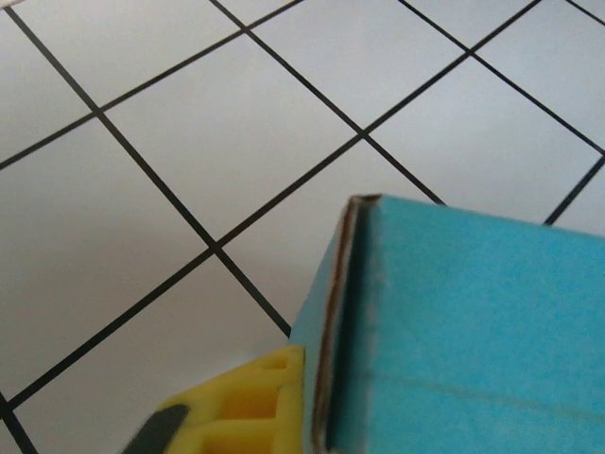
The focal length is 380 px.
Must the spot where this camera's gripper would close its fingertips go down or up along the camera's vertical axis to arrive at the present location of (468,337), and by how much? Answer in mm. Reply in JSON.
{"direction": "up", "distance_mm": 17}

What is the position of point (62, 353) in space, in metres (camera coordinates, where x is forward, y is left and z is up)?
(0.150, 0.096, -0.050)

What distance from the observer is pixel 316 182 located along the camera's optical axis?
0.622 feet

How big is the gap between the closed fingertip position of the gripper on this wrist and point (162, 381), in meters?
0.084

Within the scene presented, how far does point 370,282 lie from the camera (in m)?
0.063

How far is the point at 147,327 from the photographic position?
0.156 m

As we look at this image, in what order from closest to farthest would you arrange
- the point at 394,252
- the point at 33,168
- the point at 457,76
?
1. the point at 394,252
2. the point at 33,168
3. the point at 457,76

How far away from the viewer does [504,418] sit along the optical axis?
0.181ft

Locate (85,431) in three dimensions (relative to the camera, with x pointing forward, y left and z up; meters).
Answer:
(0.140, 0.082, -0.077)

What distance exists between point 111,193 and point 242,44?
117 mm

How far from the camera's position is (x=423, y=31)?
239 millimetres

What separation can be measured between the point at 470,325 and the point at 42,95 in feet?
0.756

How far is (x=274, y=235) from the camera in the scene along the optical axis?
17.7 centimetres

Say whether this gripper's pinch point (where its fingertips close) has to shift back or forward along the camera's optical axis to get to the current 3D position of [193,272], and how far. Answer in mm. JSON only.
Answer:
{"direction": "forward", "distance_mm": 73}

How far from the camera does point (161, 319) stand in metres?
0.158

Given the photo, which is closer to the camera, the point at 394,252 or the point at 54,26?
the point at 394,252

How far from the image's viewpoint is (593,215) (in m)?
0.195

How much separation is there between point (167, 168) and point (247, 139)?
4.3cm

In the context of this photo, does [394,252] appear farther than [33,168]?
No

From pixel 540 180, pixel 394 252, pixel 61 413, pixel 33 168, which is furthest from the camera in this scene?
pixel 540 180

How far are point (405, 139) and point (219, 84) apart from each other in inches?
4.23

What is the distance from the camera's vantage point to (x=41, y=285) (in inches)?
6.28

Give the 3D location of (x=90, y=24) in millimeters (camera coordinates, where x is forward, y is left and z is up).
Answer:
(218, 124, 121)

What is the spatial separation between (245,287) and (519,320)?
12.1 cm

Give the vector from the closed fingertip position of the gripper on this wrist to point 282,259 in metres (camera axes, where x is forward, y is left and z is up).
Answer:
(0.079, 0.010, 0.020)

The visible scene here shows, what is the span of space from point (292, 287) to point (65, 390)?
0.324 ft
